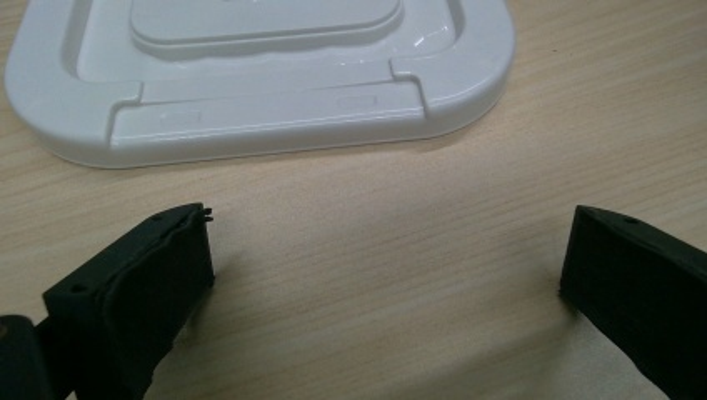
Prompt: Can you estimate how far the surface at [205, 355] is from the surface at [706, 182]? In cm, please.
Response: About 14.9 centimeters

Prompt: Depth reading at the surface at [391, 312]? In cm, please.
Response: About 9.2 centimeters

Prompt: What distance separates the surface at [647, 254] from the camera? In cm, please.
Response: About 6.3 centimeters

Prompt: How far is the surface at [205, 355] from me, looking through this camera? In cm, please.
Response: About 8.8 centimeters

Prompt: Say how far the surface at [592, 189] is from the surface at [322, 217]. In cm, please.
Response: About 8.0 centimeters

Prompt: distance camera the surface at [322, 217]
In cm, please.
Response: About 10.3 centimeters

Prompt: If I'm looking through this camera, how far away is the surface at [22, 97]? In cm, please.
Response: About 10.8 centimeters

